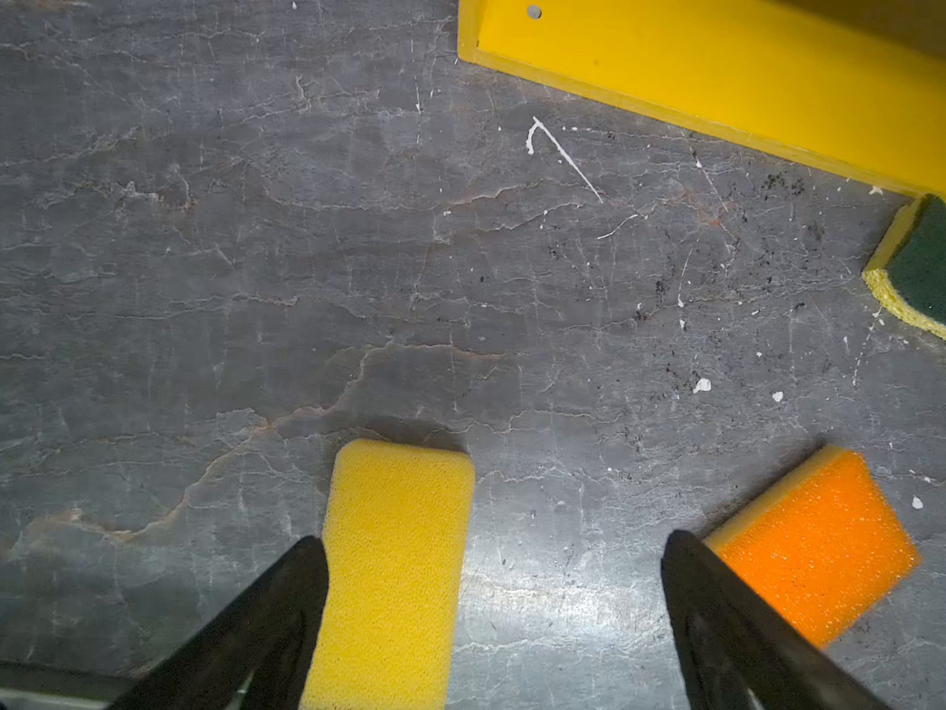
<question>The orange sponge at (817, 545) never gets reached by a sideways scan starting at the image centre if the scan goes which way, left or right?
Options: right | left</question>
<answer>left</answer>
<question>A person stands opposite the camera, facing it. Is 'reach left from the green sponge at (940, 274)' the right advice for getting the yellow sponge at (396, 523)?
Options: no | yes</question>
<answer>no</answer>
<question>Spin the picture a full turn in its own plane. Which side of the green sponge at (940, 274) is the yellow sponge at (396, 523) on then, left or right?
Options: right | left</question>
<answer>left</answer>
